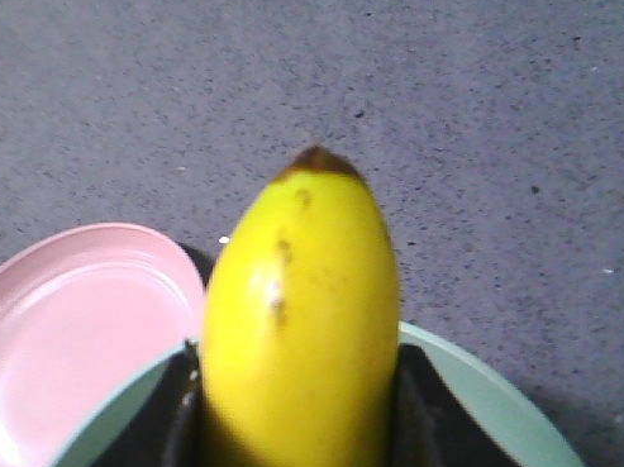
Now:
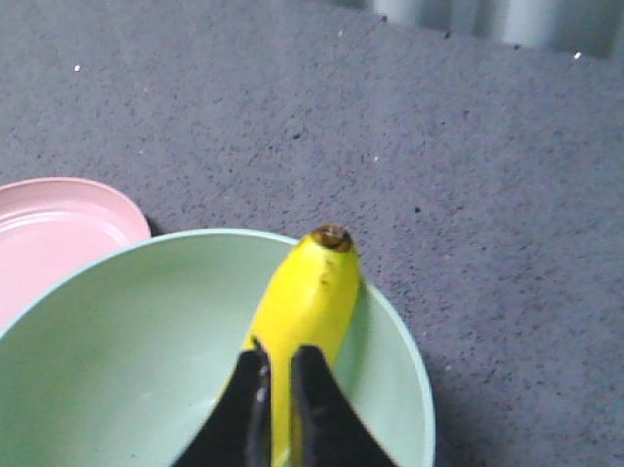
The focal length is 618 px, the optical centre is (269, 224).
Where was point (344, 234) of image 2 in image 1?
moved
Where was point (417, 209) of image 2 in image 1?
[534, 188]
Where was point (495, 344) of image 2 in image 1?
out of view
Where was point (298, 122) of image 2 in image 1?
[358, 94]
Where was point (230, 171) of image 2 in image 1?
hidden
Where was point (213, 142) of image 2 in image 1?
[261, 141]
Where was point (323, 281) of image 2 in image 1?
moved
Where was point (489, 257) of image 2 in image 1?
out of view
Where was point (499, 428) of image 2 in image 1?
out of view
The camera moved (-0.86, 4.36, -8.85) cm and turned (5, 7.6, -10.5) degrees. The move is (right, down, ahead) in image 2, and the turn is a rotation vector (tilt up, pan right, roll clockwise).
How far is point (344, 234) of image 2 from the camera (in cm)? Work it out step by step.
Same point in image 1: it moved, so can't triangulate
Estimated depth ≈ 26.1 cm
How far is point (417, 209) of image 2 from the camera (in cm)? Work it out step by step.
Same point in image 1: (534, 188)
Lens distortion: small
Corrected for the turn = (534, 188) rotated by (-5, -7.6, 10.5) degrees = (440, 282)
Shift in y = 282 − 209 = 73 px
Pixels from centre = 282 − 224 = 58 px
Depth = (focal length × move down − pixels from centre × move ahead) ÷ shift = (618 × 4.36 − 58 × (-8.85)) ÷ 73 = (2694.48 − (-513.3)) ÷ 73 = 3207.78 ÷ 73 = 43.9 cm
